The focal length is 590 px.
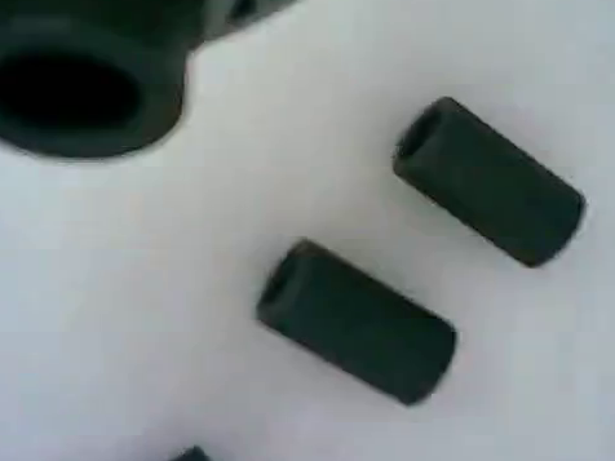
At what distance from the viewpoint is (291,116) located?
0.261 metres

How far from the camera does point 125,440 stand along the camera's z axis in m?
0.257

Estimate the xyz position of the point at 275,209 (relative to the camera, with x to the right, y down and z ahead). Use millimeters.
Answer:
(-14, -9, 259)

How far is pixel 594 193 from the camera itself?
243 mm

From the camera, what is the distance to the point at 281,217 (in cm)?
25.8

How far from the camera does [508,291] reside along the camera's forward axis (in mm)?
244

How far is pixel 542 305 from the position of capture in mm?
242

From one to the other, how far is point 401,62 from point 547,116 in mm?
66

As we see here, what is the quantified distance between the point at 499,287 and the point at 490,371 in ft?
0.111

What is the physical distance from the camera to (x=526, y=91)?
25.0 cm

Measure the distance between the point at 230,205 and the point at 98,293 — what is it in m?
0.072

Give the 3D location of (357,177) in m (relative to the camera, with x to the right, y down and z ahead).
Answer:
(0.022, -0.023, 0.255)

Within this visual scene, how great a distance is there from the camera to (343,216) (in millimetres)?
255
